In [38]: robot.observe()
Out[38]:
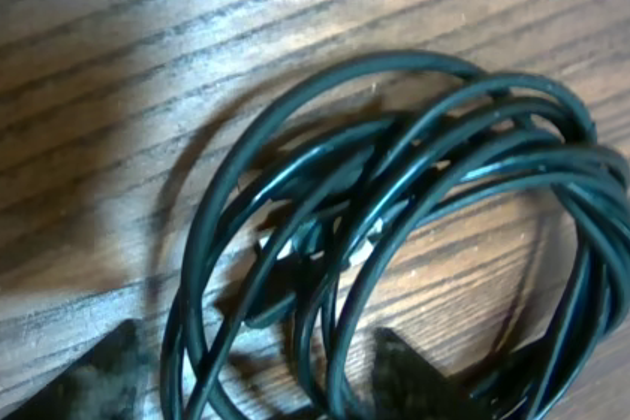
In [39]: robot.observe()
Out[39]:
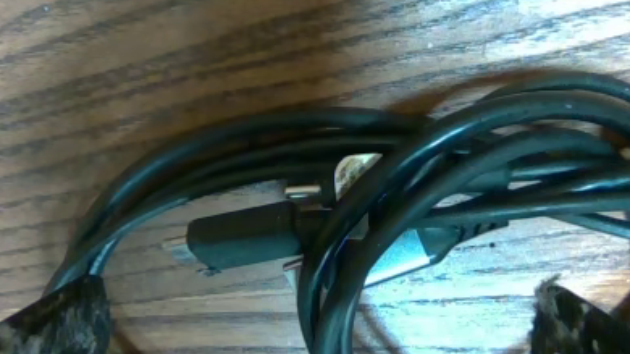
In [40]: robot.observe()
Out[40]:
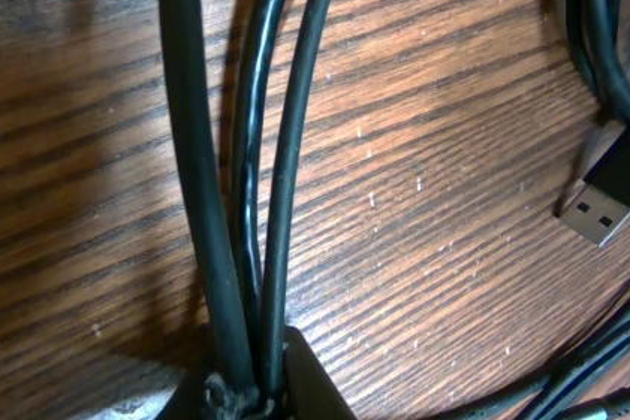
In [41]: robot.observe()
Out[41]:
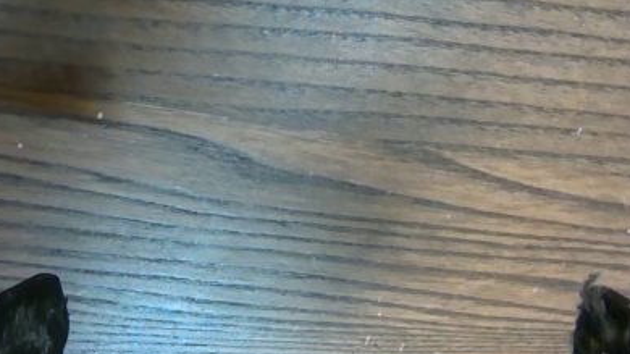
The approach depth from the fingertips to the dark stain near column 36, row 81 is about four centimetres.
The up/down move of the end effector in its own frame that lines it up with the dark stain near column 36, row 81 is three centimetres up.
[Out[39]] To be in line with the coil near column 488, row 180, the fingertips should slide three centimetres to the right.
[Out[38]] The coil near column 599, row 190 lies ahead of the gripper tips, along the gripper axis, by four centimetres.
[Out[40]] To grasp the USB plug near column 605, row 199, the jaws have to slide right.
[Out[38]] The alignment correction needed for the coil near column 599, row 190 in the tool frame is nine centimetres to the right and one centimetre up.
